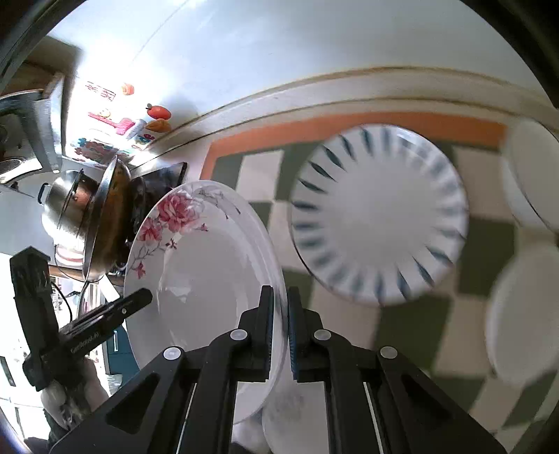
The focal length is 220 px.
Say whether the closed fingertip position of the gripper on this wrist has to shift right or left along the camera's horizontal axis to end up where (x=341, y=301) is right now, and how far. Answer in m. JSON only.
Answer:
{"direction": "right", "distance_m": 0.064}

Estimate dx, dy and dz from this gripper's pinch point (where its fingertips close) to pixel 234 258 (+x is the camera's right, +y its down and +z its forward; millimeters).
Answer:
(-34, -21, 29)

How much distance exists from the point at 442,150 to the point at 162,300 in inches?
13.59

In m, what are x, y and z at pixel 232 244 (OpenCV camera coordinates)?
(-0.035, 0.005, 0.160)

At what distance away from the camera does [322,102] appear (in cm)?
26.1

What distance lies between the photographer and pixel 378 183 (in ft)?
0.692

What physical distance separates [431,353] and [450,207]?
0.476ft

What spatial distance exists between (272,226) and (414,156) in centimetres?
19.0

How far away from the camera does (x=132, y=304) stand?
6.93 inches

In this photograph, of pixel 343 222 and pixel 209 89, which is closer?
pixel 343 222

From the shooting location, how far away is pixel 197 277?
6.88 inches

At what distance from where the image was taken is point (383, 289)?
0.625 ft

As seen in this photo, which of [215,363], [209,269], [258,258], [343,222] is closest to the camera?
[215,363]

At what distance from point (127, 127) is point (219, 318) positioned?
544mm

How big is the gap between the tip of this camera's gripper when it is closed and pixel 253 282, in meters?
0.028

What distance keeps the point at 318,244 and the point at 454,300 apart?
0.158 metres

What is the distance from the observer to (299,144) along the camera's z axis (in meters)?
0.275

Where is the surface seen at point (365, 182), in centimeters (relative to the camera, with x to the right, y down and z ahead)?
(9.6, -6.0, 21.8)

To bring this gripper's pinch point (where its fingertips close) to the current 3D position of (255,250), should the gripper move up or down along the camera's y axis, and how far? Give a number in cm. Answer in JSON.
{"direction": "up", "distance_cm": 2.8}

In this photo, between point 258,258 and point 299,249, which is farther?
point 299,249

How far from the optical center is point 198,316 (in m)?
0.171

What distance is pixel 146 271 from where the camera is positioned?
0.650ft

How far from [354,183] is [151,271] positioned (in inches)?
9.50

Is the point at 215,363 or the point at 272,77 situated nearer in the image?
the point at 215,363

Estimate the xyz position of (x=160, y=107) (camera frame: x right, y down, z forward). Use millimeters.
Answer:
(-238, -261, 328)

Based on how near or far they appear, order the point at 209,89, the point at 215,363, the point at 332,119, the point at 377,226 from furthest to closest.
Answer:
the point at 209,89 → the point at 332,119 → the point at 377,226 → the point at 215,363

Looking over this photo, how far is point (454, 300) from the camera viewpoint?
14.8cm
